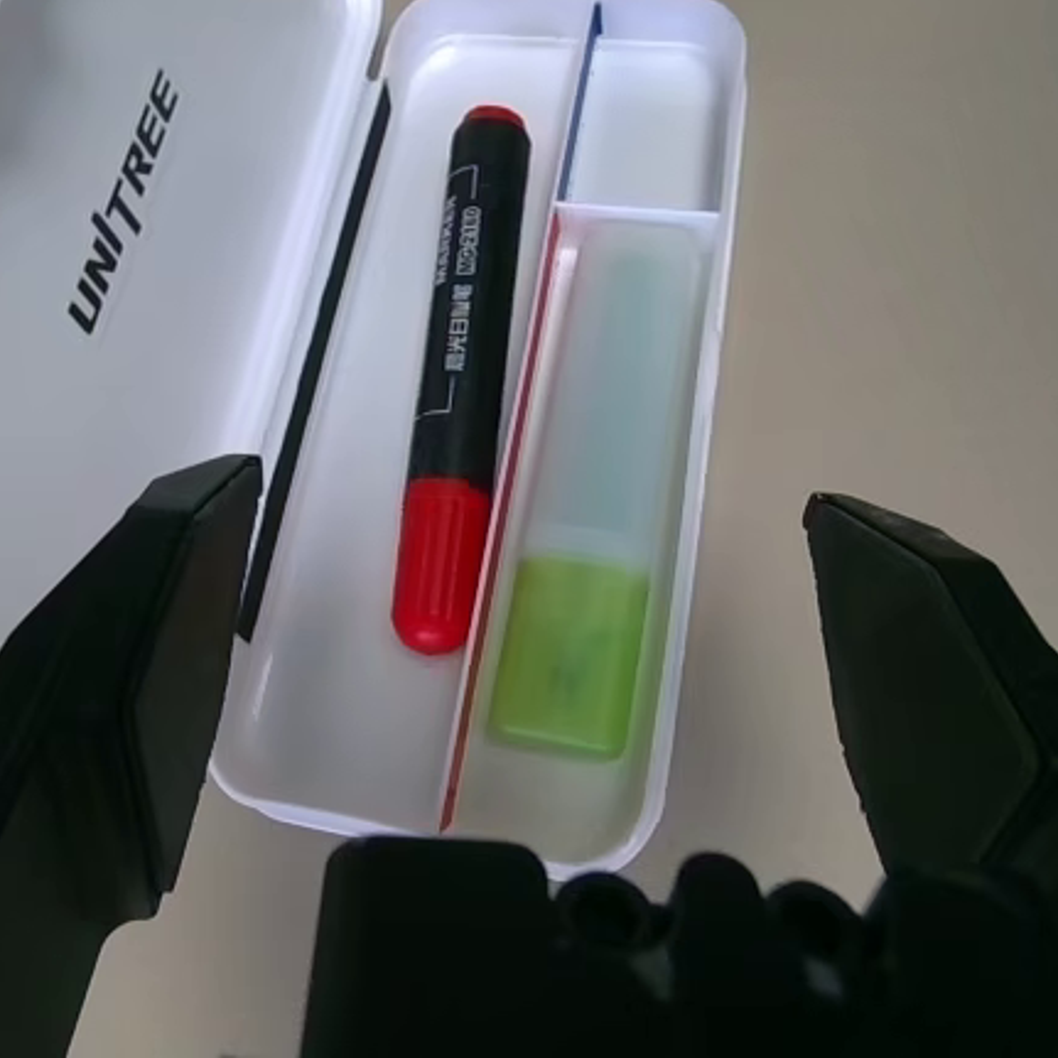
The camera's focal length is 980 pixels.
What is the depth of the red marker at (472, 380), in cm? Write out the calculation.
True span ~ 1.7 cm
Edge pixels: (422, 375), (503, 384)
Span in the image = sqrt((503 - 422)**2 + (384 - 375)**2) = 81 px
Distance from the camera = focal length * true span / span in the image = 980 * 1.7 / 81 = 20.6 cm
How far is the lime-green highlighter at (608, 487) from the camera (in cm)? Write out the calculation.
True span ~ 2.9 cm
Edge pixels: (533, 474), (675, 499)
Span in the image = sqrt((675 - 533)**2 + (499 - 474)**2) = 144 px
Distance from the camera = focal length * true span / span in the image = 980 * 2.9 / 144 = 19.7 cm
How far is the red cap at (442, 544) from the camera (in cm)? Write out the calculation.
True span ~ 3.5 cm
Edge pixels: (429, 654), (450, 478)
Span in the image = sqrt((450 - 429)**2 + (654 - 478)**2) = 177 px
Distance from the camera = focal length * true span / span in the image = 980 * 3.5 / 177 = 19.4 cm
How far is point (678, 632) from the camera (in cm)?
18.4
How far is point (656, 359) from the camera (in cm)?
20.4
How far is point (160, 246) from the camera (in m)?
0.183
